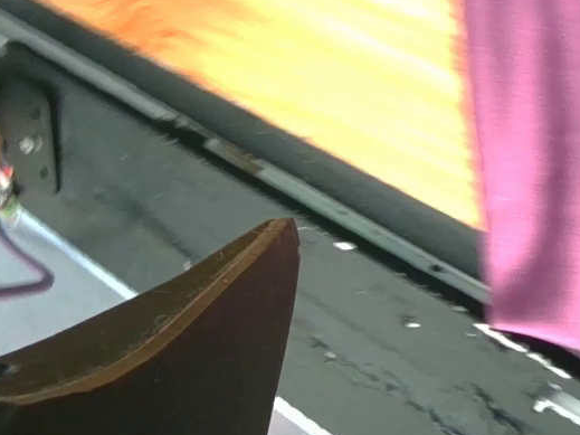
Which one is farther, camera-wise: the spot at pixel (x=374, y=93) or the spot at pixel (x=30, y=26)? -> The spot at pixel (x=30, y=26)
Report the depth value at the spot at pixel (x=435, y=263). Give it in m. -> About 0.29 m
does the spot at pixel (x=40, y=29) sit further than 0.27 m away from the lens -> Yes
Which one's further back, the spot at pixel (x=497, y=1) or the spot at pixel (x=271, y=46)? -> The spot at pixel (x=271, y=46)
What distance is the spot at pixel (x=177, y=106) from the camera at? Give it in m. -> About 0.38 m
